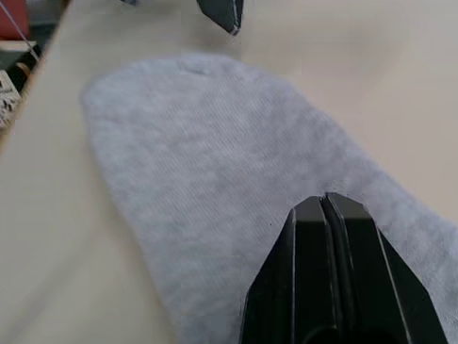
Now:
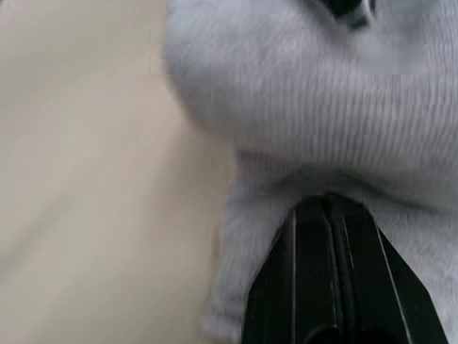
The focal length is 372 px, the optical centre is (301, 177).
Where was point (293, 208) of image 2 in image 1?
on the gripper
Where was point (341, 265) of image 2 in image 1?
on the gripper
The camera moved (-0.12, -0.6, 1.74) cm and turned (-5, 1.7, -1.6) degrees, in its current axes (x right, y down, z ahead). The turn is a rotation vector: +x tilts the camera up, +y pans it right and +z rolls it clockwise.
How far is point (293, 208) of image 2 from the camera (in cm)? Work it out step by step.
Same point in image 1: it moves with the camera, so can't triangulate
Depth ≈ 7.6 cm
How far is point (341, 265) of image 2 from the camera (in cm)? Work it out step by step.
Same point in image 1: it moves with the camera, so can't triangulate
Depth ≈ 6.3 cm
